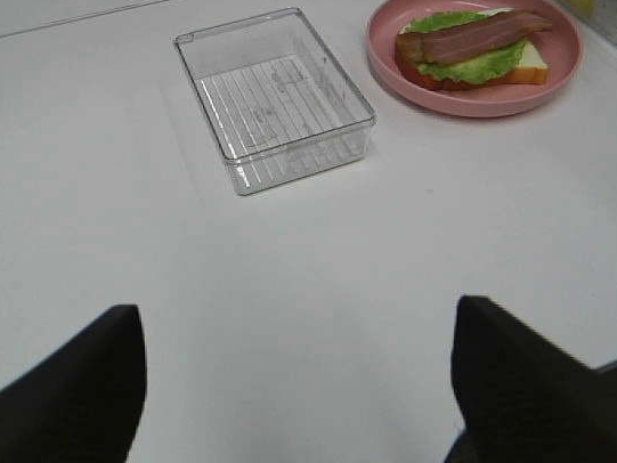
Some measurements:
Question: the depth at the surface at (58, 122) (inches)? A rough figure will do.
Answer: about 21 in

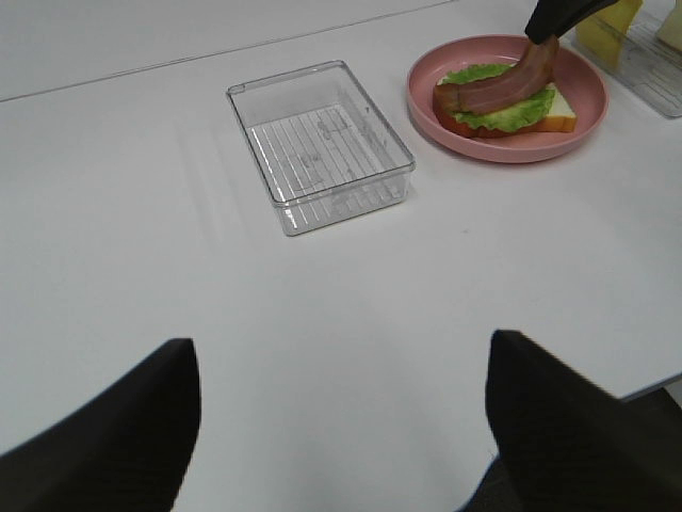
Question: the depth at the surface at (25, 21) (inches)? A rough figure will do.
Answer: about 30 in

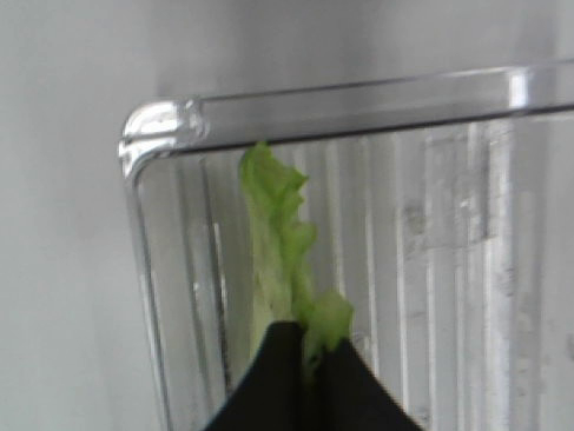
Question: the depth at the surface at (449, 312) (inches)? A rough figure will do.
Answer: about 9 in

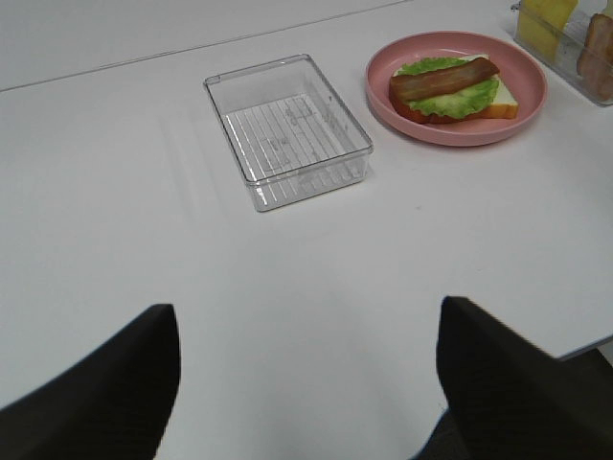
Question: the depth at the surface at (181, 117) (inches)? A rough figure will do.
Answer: about 23 in

